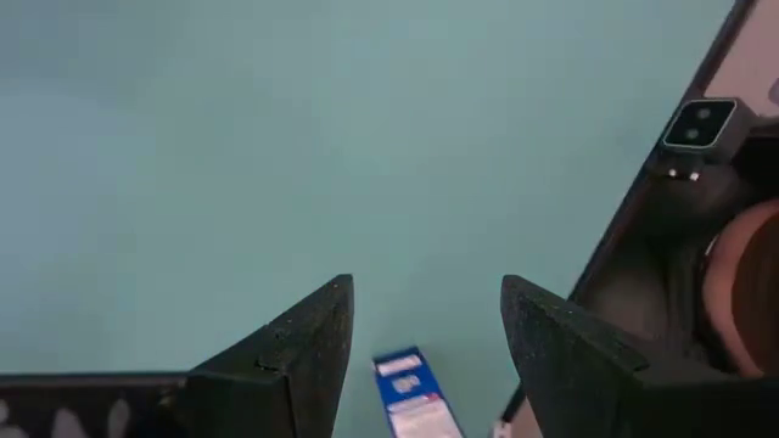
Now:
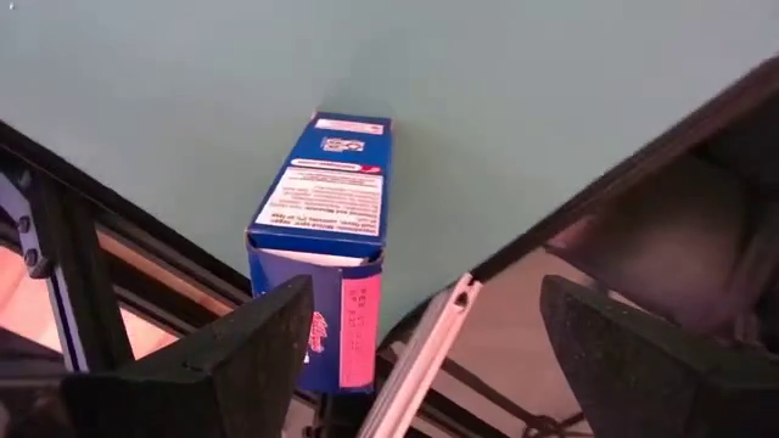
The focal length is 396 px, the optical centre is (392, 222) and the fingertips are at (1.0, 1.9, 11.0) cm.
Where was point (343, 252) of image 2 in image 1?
out of view
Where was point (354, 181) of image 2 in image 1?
[431, 410]
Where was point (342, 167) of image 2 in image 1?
[418, 401]
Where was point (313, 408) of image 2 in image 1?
out of view
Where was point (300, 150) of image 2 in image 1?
[386, 398]
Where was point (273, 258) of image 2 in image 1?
out of view
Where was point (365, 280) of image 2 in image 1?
out of view
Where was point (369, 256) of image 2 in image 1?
out of view
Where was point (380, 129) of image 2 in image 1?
[416, 358]
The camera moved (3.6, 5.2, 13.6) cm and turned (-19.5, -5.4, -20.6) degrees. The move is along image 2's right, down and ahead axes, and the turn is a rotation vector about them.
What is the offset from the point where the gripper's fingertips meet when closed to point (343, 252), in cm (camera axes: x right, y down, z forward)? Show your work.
Match in image 1: out of view, so can't triangulate
Depth ≈ 11.4 cm
Right of the camera = (x - centre x) × depth / focal length = (343 - 392) × 11.4 / 396 = -1.4 cm
Down from the camera = (y - centre y) × depth / focal length = (252 - 222) × 11.4 / 396 = 0.9 cm
From the fingertips = (right, down, depth) - fingertips = (-1.4, 0.9, 11.4) - (1.0, 1.9, 11.0) = (-2.4, -1.0, 0.4) cm
Between the fingers? maybe
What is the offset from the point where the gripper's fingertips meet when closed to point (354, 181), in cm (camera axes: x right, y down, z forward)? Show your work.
Match in image 1: (431, 410)
Lens distortion: small
Corrected for the turn = (431, 410) rotated by (19.5, 5.4, 20.6) degrees = (423, 274)
Shift in y = 274 - 181 = 93 px
Pixels from centre = 274 - 222 = 52 px
Depth = (focal length × move down - pixels from centre × move ahead) / shift = (396 × 5.2 - 52 × 13.6) / 93 = (2059.2 - 707.2) / 93 = 1352 / 93 = 14.5 cm
Right of the camera = (x - centre x) × depth / focal length = (354 - 392) × 14.5 / 396 = -1.4 cm
Down from the camera = (y - centre y) × depth / focal length = (181 - 222) × 14.5 / 396 = -1.5 cm
From the fingertips = (right, down, depth) - fingertips = (-1.4, -1.5, 14.5) - (1.0, 1.9, 11.0) = (-2.4, -3.4, 3.5) cm
Between the fingers? no
